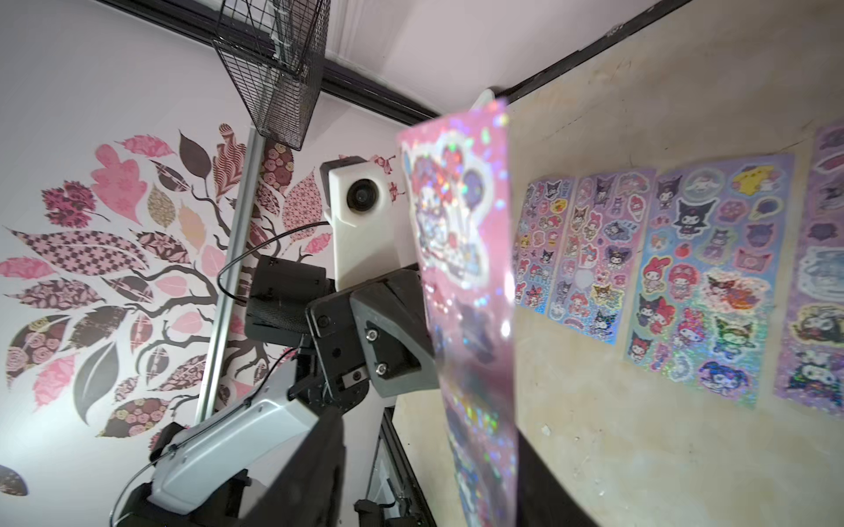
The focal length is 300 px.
Q: Measure how far the sticker sheet at x=716, y=218 sits above or below the gripper's centerline in the wrist view. [cm]
A: up 0.7cm
Q: How far must the jaws travel forward to reach the level of the sticker sheet at x=716, y=218?
A. 34.9cm
B. 15.9cm
A: B
Q: I'm aiming for the sticker sheet at x=716, y=218: left or right from here?
A. right
B. left
A: A
